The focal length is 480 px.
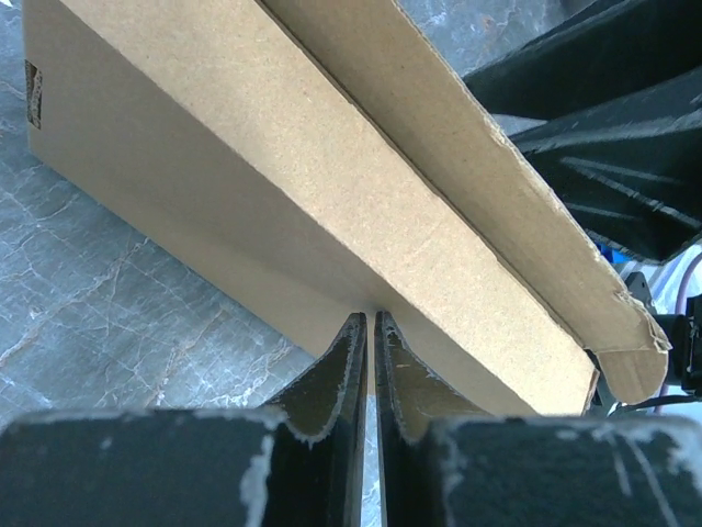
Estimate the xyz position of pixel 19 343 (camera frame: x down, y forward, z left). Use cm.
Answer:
(3.1, 18.9, 12.8)

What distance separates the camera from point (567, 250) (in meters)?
0.135

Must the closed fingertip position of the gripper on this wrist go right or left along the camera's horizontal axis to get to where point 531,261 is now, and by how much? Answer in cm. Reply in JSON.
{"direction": "right", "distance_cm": 5.0}

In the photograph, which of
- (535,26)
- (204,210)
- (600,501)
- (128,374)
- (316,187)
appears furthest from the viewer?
(535,26)

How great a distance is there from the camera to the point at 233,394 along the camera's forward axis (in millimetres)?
234

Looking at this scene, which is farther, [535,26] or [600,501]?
[535,26]

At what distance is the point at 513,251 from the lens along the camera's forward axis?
14.4 centimetres

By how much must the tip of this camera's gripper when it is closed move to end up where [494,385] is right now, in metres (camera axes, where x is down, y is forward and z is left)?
(0.021, 0.002, -0.040)

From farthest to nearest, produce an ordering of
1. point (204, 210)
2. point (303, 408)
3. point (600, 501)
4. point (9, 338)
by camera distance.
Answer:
1. point (9, 338)
2. point (204, 210)
3. point (303, 408)
4. point (600, 501)

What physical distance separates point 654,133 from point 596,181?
28 mm

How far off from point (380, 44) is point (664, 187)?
105mm

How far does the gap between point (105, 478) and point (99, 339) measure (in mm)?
196

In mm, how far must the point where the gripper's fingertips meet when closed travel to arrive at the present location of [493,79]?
103

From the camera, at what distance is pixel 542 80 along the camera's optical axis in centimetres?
17.2

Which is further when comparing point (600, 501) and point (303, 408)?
point (303, 408)

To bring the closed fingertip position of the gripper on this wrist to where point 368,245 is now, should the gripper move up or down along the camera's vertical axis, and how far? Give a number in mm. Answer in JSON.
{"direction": "up", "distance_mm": 24}

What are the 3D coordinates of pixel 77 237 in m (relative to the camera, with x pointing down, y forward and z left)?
(-0.011, 0.204, 0.114)

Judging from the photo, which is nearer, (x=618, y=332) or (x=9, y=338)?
(x=618, y=332)

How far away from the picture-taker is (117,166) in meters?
0.154

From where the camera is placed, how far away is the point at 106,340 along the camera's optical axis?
0.676ft

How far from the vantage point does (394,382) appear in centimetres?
9.0

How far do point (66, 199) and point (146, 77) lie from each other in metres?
0.128

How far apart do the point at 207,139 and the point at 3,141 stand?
134 mm

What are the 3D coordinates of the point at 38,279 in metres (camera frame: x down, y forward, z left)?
(0.006, 0.195, 0.124)

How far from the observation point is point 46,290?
0.196m

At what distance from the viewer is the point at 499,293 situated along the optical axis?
0.145 m

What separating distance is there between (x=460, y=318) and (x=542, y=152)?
60mm
